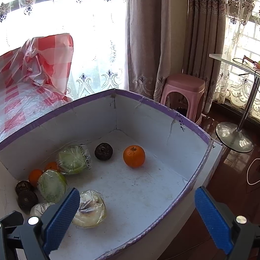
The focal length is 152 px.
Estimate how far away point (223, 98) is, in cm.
141.1
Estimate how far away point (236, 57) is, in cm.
109.3
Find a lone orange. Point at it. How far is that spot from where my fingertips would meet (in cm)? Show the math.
Where the fingertips would meet: at (139, 189), depth ~ 12.9 cm
Lone orange: at (134, 156), depth ~ 28.8 cm
Ahead = object depth - fingertip depth = 28.8 - 12.9 = 15.9 cm
Right of the fingertips ~ -0.8 cm
Down from the fingertips ~ -2.0 cm
Distance = sqrt(ahead**2 + right**2 + down**2) = sqrt(15.9**2 + (-0.8)**2 + (-2.0)**2) = 16.0 cm
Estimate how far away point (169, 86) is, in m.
1.032
